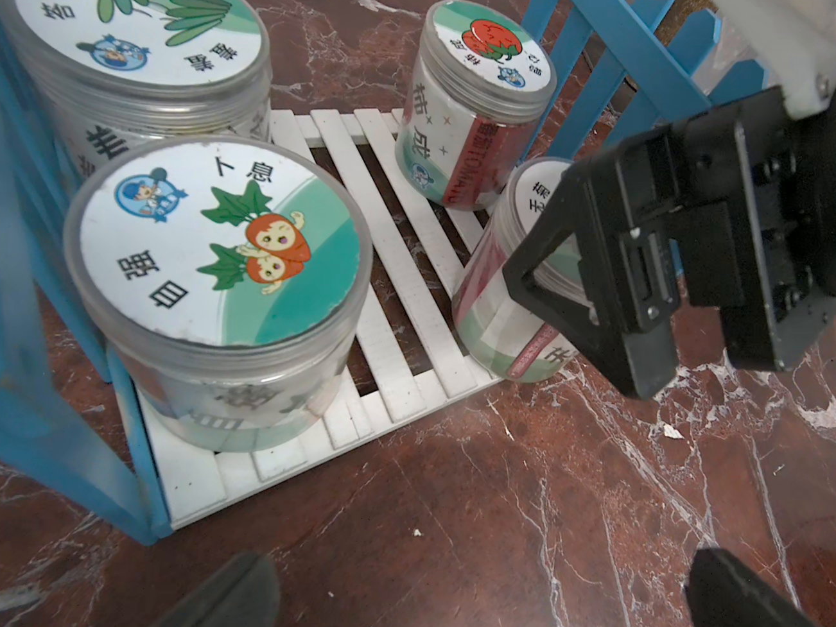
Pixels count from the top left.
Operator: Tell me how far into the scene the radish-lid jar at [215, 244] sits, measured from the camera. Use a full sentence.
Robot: The distance from the camera to the radish-lid jar at [215, 244] is 13.2 cm.
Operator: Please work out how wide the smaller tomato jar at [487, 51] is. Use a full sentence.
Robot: To fit around the smaller tomato jar at [487, 51], the fingers should spread 7.8 cm.
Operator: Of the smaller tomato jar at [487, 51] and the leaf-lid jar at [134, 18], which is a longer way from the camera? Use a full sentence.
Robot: Out of the smaller tomato jar at [487, 51] and the leaf-lid jar at [134, 18], the one further from the camera is the smaller tomato jar.
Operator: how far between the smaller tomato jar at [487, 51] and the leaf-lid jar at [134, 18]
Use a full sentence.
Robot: The vector from the smaller tomato jar at [487, 51] to the leaf-lid jar at [134, 18] has a length of 16.5 cm.
